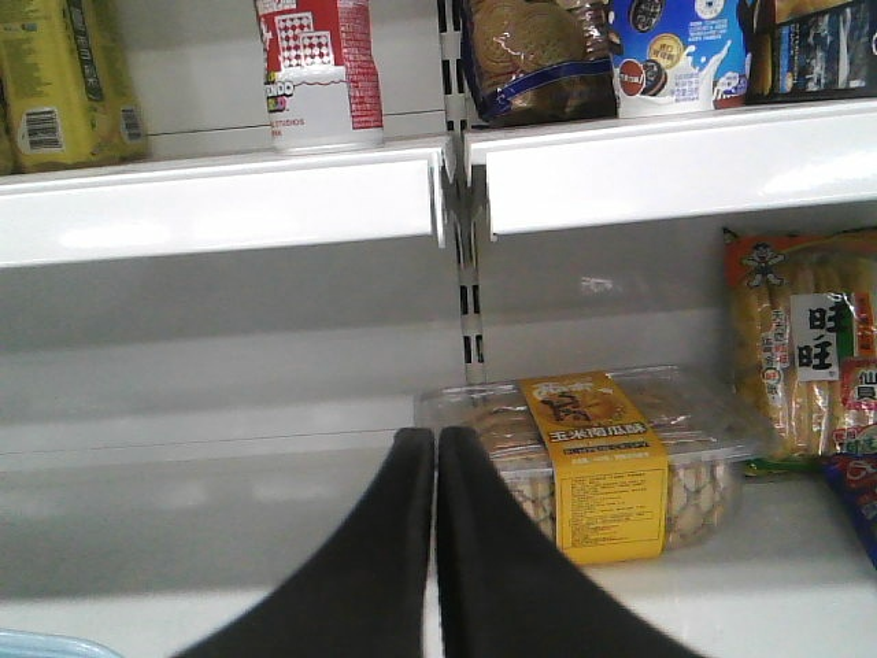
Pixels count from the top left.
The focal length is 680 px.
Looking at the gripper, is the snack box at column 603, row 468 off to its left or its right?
Right

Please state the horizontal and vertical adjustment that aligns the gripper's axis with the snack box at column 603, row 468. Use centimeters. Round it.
Right: 11 cm and down: 18 cm

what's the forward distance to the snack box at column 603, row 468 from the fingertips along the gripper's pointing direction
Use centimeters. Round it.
26 cm

